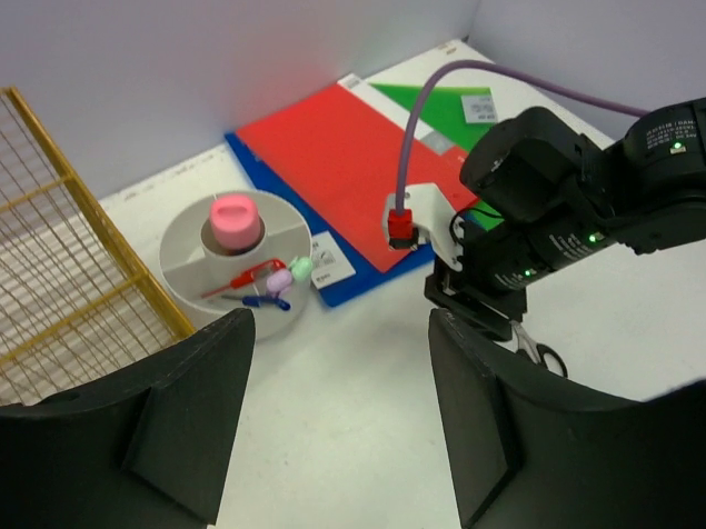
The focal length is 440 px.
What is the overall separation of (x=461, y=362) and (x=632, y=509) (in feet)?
0.190

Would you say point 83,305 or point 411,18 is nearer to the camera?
point 83,305

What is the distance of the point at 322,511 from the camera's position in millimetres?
390

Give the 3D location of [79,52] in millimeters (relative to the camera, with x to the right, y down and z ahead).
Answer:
(-272, -210, 432)

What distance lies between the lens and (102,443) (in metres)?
0.063

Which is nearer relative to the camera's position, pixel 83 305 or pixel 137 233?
pixel 83 305

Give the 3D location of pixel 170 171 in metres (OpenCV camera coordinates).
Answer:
(-0.250, -0.127, 0.596)

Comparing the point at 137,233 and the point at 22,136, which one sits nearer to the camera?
the point at 22,136

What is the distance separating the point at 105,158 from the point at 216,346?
0.512 metres

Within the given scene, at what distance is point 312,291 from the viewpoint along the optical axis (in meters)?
0.513

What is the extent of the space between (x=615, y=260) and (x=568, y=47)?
41.4 cm

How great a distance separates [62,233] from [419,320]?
1.450 ft

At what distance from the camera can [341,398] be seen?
44.8 centimetres

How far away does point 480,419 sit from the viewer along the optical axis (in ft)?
0.289

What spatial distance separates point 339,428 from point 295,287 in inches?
5.88

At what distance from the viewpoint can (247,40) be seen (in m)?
0.551

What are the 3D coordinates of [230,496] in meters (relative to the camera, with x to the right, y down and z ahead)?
(-0.111, 0.211, 0.391)

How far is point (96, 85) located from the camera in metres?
0.462

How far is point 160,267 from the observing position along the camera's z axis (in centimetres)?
40.9

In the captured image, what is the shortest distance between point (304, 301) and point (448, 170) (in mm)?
291

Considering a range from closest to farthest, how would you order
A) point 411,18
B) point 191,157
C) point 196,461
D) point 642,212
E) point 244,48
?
point 196,461 < point 642,212 < point 244,48 < point 191,157 < point 411,18

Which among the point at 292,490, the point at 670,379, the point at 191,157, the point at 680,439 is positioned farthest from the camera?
the point at 191,157

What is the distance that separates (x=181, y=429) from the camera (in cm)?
9.1
